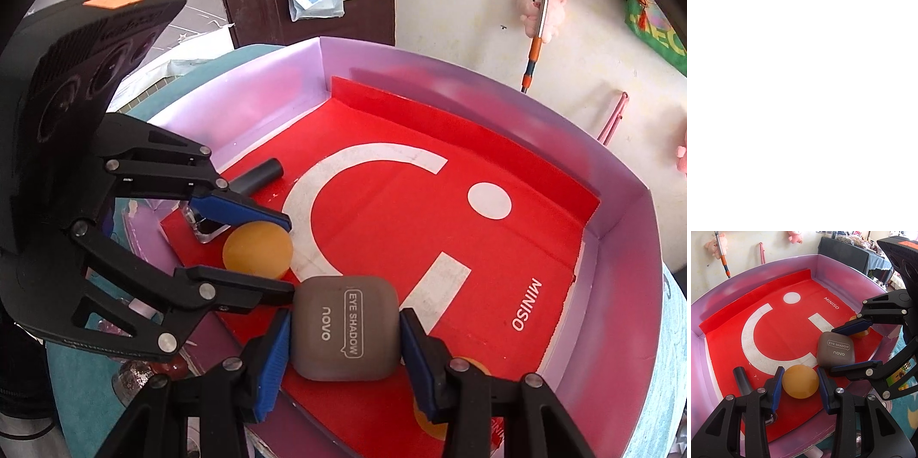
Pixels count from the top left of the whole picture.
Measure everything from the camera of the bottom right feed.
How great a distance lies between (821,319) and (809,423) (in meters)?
0.147

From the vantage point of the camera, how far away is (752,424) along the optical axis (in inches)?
1.72

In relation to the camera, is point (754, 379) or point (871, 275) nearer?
point (754, 379)

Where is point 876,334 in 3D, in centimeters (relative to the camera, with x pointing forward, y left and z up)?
(15.9, -12.6, 1.6)

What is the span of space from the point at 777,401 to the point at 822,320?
0.434 feet

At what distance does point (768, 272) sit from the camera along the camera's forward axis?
153 mm

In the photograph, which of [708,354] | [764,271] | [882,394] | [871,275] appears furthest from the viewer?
[871,275]

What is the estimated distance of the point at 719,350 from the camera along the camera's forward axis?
129 mm

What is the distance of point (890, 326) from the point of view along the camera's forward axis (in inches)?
5.77

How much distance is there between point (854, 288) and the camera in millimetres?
171

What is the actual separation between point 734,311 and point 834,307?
177 mm

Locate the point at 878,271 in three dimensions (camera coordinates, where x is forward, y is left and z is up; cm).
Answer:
(125.2, -137.2, 130.3)

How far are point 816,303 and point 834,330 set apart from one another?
0.072 metres

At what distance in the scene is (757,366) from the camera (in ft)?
0.414

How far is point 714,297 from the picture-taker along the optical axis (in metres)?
0.116

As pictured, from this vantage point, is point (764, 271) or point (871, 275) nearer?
point (764, 271)

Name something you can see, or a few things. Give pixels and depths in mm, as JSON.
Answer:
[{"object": "orange ball", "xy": [800, 382], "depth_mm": 100}, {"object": "case", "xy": [835, 349], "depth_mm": 123}, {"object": "black cylinder", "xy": [741, 376], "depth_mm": 105}]

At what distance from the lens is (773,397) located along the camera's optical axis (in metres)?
0.072
